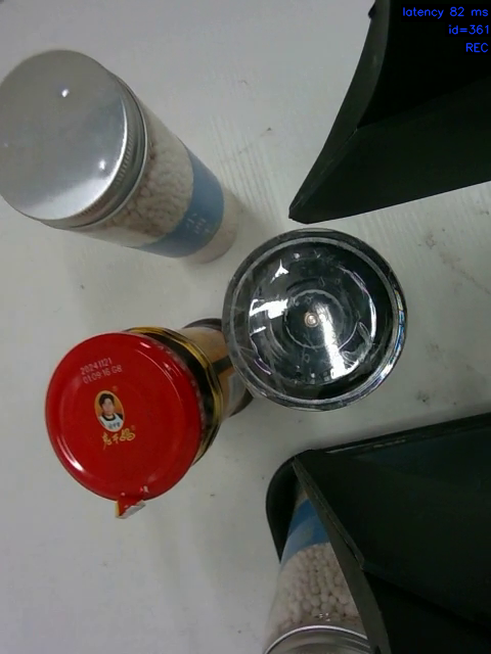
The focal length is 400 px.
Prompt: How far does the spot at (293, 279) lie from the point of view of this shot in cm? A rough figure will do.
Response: The spot at (293, 279) sits about 14 centimetres away.

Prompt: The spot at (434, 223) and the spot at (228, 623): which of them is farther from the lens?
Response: The spot at (228, 623) is the more distant one.

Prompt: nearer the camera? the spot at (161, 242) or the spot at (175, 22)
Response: The spot at (161, 242), I think.

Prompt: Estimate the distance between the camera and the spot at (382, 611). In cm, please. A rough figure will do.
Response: Looks like 7 centimetres.

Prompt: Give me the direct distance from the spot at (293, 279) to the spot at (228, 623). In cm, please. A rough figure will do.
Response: About 28 centimetres, straight-line.

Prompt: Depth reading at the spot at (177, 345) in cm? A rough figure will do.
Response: The camera is 16 centimetres from the spot at (177, 345).

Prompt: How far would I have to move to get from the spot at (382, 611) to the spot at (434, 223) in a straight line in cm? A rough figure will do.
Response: It's about 23 centimetres.

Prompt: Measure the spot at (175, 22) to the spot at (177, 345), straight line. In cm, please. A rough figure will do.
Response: approx 25 centimetres

